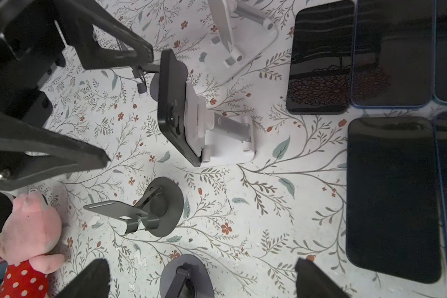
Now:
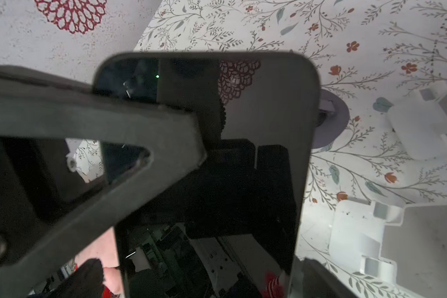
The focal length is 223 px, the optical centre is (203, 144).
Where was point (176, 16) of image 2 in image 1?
hidden
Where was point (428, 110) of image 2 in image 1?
[220, 50]
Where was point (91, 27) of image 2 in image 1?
out of view
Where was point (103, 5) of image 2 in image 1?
hidden
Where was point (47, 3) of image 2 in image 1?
out of view
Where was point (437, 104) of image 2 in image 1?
[222, 44]
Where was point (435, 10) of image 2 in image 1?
out of view
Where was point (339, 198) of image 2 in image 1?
hidden
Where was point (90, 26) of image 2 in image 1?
out of view
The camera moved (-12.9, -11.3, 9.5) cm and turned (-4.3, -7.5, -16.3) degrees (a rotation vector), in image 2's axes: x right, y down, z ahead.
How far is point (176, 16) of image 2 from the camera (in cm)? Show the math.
In image 1: hidden, so can't triangulate
Depth by eye ≈ 55.9 cm
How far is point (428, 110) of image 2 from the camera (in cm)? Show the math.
In image 1: (220, 50)
Lens distortion: small, but non-square pixels can throw off triangulation
Depth by eye ≈ 24.1 cm
